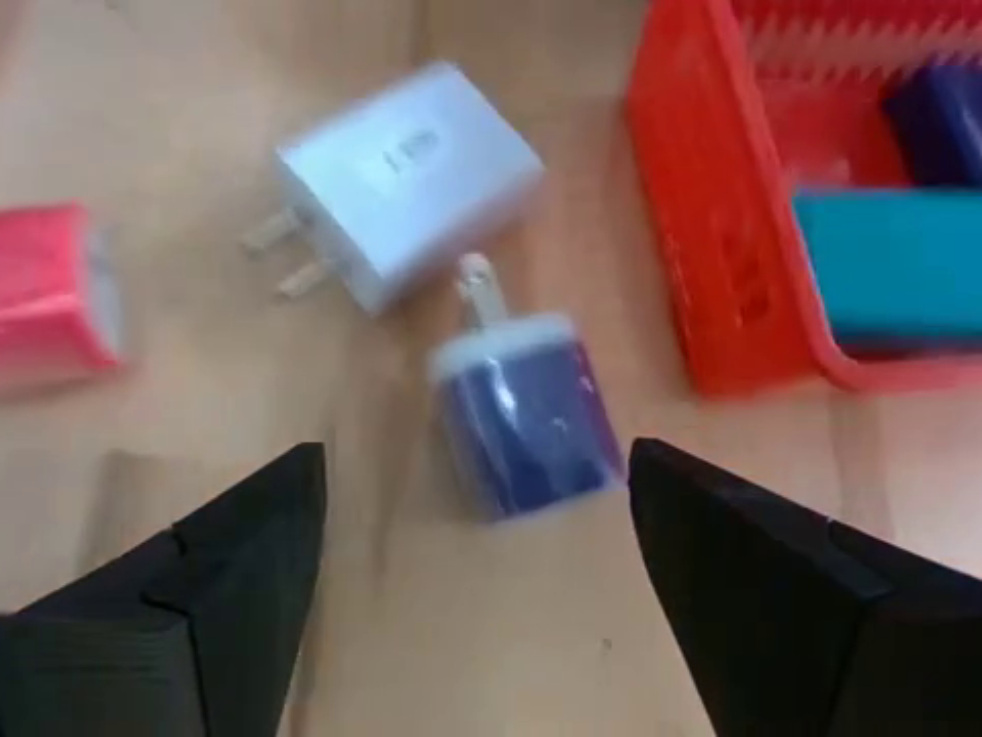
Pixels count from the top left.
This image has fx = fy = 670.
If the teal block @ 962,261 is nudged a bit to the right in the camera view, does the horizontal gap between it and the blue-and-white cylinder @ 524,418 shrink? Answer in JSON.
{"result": "no"}
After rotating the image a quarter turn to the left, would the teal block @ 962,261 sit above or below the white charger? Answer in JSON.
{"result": "above"}
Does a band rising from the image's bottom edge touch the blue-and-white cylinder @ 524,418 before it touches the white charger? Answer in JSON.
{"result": "yes"}
